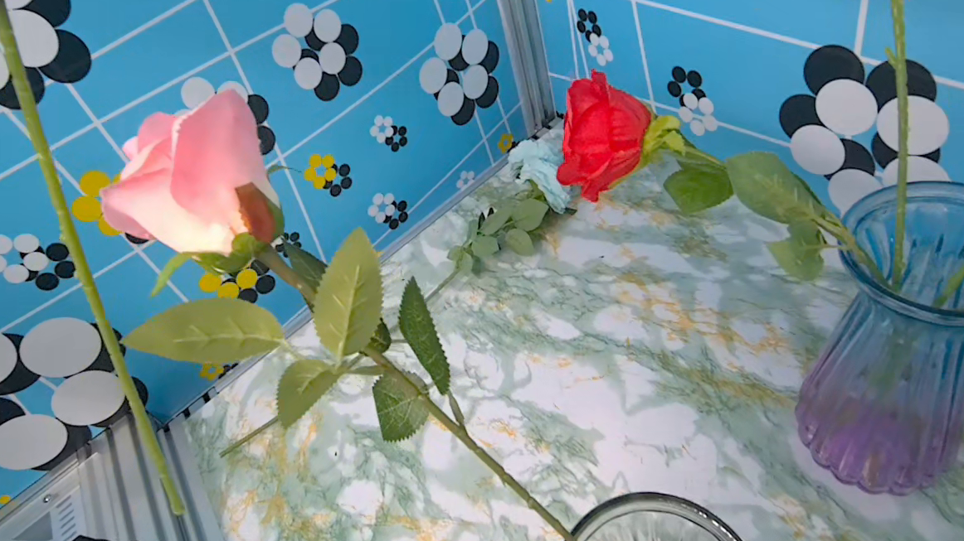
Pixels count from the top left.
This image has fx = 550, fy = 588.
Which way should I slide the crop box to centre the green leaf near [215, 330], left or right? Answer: left
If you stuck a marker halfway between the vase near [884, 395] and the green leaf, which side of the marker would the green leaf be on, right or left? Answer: left
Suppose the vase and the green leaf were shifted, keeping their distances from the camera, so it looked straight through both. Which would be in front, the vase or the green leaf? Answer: the green leaf
